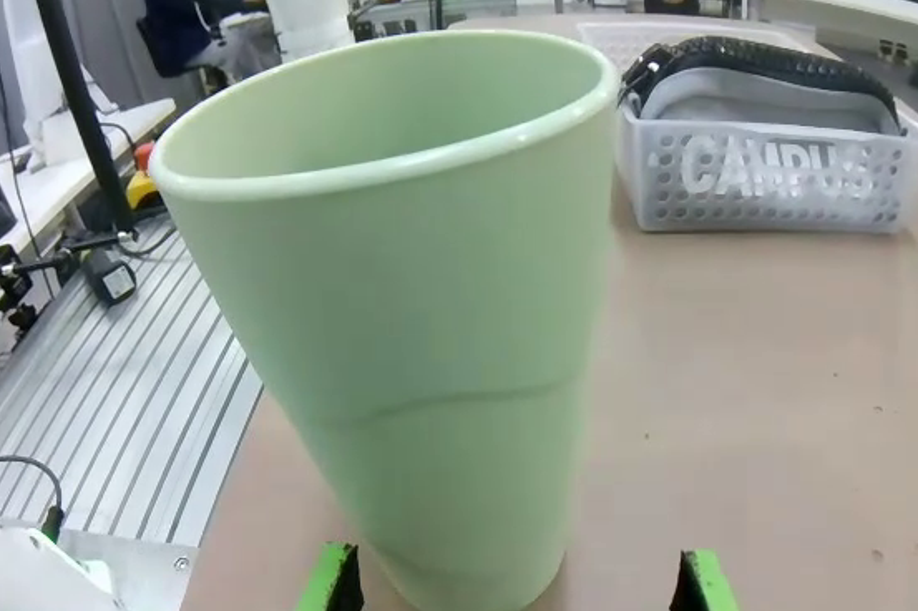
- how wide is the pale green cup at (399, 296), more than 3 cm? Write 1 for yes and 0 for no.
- 1
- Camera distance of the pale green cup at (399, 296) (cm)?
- Around 8.5 cm.
